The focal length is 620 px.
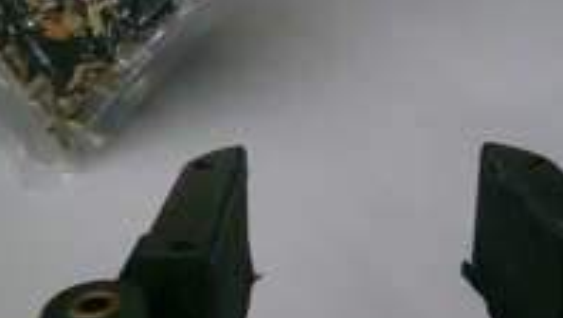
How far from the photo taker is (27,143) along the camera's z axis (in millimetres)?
322

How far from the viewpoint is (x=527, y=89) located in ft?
0.900

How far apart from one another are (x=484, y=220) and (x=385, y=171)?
0.538 ft

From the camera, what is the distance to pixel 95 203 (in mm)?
283

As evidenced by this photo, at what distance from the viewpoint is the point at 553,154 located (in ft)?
0.812

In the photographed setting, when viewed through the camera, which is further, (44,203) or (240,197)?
(44,203)

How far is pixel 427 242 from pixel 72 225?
0.154m

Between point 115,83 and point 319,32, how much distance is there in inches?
4.38

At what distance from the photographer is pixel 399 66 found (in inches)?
11.90

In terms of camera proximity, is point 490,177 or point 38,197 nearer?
point 490,177

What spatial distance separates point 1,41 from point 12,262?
0.386 ft

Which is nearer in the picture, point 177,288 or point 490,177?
point 177,288

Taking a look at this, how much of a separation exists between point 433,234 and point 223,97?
13.2cm

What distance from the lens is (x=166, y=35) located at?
28.9cm

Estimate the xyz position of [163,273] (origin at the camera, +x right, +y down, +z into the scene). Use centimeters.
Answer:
(-1.4, 1.3, 7.3)

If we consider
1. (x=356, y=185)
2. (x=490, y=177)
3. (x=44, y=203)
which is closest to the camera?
(x=490, y=177)

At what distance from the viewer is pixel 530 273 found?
81mm

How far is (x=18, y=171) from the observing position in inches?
12.16

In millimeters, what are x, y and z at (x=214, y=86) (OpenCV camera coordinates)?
(-34, -37, 319)

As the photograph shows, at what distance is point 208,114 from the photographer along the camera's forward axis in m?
0.307

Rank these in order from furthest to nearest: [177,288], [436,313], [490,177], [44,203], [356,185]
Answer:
[44,203] > [356,185] > [436,313] > [490,177] > [177,288]

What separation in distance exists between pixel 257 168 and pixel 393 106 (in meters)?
0.070

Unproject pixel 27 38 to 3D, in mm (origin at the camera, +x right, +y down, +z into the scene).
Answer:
(-125, -60, 310)
